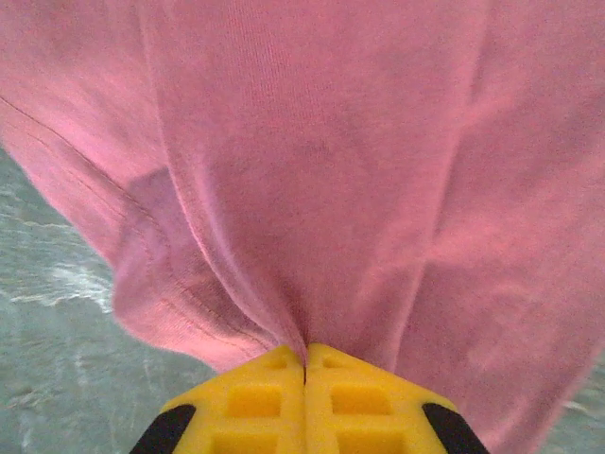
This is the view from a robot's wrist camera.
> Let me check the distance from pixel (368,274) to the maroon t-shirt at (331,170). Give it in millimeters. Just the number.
31
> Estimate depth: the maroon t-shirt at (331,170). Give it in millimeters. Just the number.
102
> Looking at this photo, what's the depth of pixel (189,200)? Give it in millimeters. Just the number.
101
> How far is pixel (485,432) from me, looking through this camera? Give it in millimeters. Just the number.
110
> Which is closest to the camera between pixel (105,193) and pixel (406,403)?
pixel (406,403)
